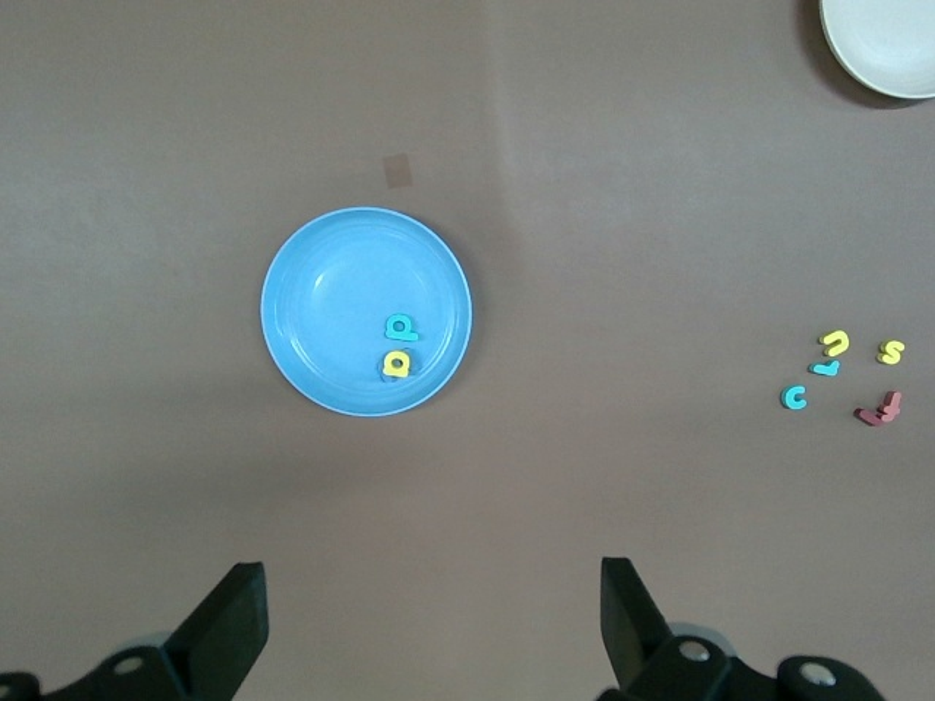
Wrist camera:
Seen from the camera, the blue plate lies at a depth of 0.541 m.
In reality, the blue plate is 0.195 m wide.
